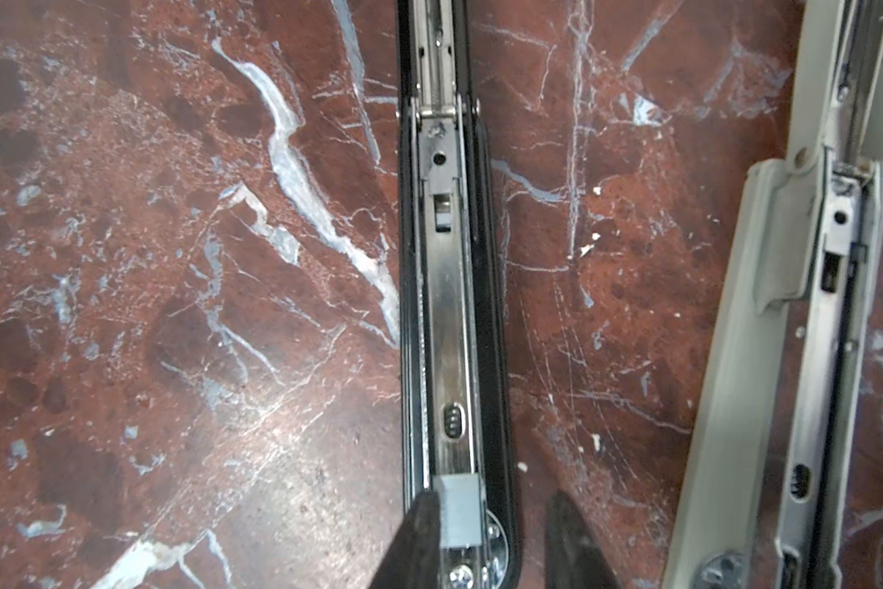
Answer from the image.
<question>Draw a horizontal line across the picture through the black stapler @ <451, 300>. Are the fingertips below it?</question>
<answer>Yes</answer>
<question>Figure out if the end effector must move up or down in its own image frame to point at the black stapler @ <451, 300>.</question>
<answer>Up</answer>
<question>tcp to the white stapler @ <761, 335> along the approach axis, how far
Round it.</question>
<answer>6 cm</answer>
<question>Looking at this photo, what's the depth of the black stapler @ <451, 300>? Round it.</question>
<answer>13 cm</answer>
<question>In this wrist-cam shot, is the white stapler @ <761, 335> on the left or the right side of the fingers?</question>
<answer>Right</answer>
